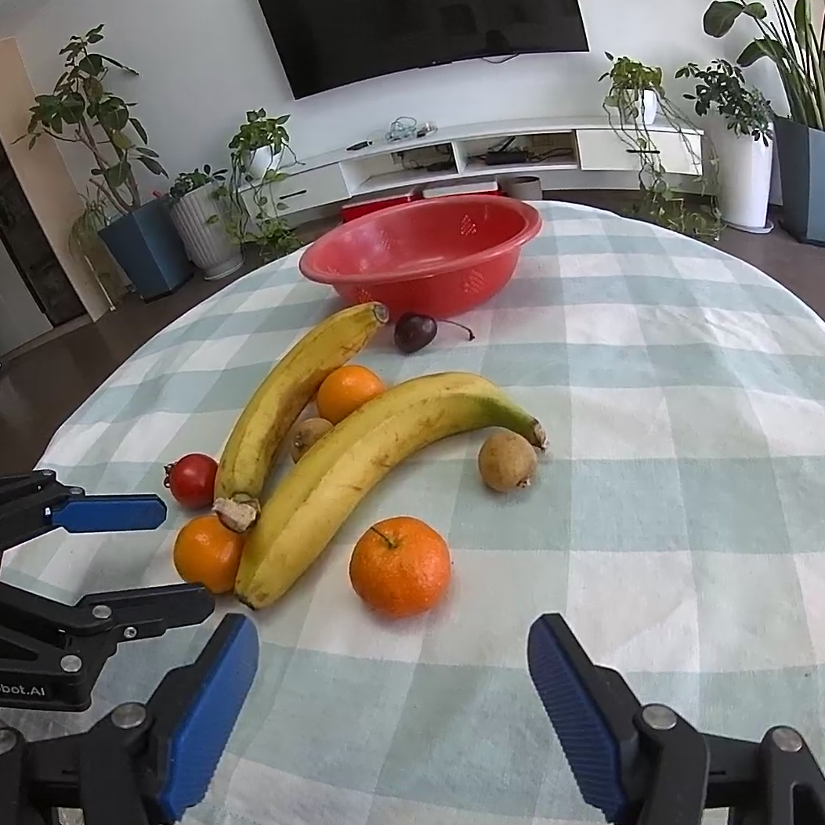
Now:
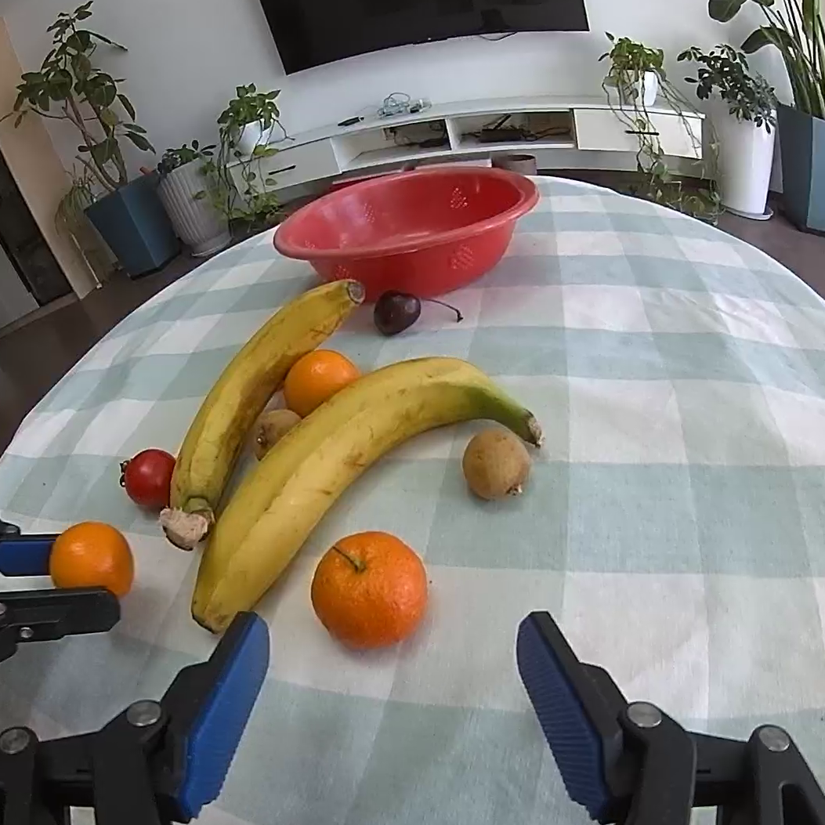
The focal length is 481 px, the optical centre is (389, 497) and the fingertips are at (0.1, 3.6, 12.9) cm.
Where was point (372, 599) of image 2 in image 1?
[404, 571]
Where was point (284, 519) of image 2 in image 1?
[320, 510]
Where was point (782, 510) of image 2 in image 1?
[763, 496]
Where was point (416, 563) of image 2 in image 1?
[441, 543]
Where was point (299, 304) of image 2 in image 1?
[331, 324]
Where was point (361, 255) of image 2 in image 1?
[381, 280]
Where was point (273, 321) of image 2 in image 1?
[307, 340]
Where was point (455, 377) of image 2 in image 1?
[470, 389]
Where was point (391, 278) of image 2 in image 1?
[409, 301]
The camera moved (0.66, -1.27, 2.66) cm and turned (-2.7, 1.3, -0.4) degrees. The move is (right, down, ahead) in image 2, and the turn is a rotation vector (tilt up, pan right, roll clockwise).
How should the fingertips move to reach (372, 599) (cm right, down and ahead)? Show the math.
Same point in image 1: (404, 571)
Lens distortion: small
With the camera's turn undone = (404, 571) rotated by (2.7, -1.3, 0.4) degrees = (393, 548)
Parallax in y = 548 - 599 = -51 px
Pixels from centre = 548 - 497 = 51 px
Depth = (focal length · move down - pixels from centre · move ahead) / parallax = (481 · (-1.27) - 51 · 2.66) / (-51) = (-610.87 - 135.66) / (-51) = -746.53 / (-51) = 14.6 cm
Right of the camera = (x - centre x) · depth / focal length = (372 - 389) · 14.6 / 481 = -0.5 cm
Down from the camera = (y - centre y) · depth / focal length = (599 - 497) · 14.6 / 481 = 3.1 cm
Offset = (right, down, depth) - fingertips = (-0.5, 3.1, 14.6) - (0.1, 3.6, 12.9) = (-0.6, -0.5, 1.7) cm
Between the fingers? no
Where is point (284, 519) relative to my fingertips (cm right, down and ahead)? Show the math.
Same point in image 1: (320, 510)
Lens distortion: small
With the camera's turn undone = (320, 510) rotated by (2.7, -1.3, 0.4) degrees = (309, 487)
Parallax in y = 487 - 519 = -32 px
Pixels from centre = 487 - 497 = -10 px
Depth = (focal length · move down - pixels from centre · move ahead) / parallax = (481 · (-1.27) - (-10) · 2.66) / (-32) = (-610.87 - (-26.6)) / (-32) = -584.27 / (-32) = 18.3 cm
Right of the camera = (x - centre x) · depth / focal length = (284 - 389) · 18.3 / 481 = -4.0 cm
Down from the camera = (y - centre y) · depth / focal length = (519 - 497) · 18.3 / 481 = 0.8 cm
Offset = (right, down, depth) - fingertips = (-4.0, 0.8, 18.3) - (0.1, 3.6, 12.9) = (-4.1, -2.8, 5.4) cm
Between the fingers? no
